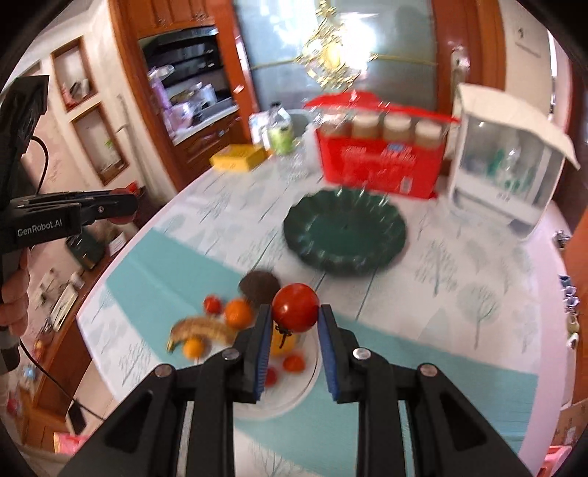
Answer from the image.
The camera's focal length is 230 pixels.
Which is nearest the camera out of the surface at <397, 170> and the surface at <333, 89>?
surface at <397, 170>
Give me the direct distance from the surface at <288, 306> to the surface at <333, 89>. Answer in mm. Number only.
680
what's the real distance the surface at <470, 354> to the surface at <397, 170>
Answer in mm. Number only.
392
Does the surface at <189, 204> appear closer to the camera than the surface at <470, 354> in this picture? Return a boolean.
false
